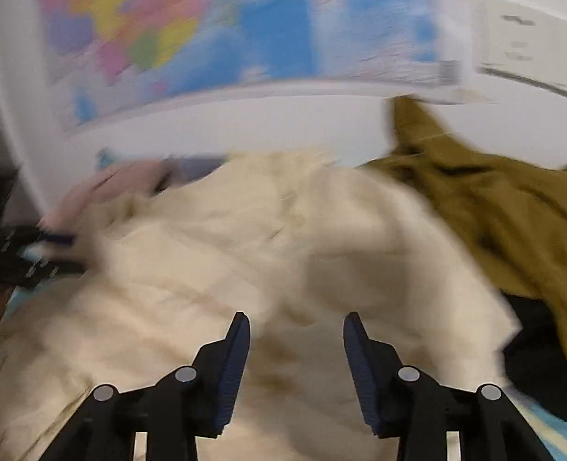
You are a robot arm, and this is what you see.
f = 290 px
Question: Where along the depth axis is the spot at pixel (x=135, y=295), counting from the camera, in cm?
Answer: 22.6

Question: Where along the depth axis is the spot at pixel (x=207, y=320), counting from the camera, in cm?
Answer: 20.2

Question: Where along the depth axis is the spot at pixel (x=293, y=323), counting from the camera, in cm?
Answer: 19.3

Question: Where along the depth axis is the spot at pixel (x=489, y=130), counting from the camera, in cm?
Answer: 26.3

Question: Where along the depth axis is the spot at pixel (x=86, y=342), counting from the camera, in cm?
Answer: 19.6

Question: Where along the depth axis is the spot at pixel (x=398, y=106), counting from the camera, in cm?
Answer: 28.9

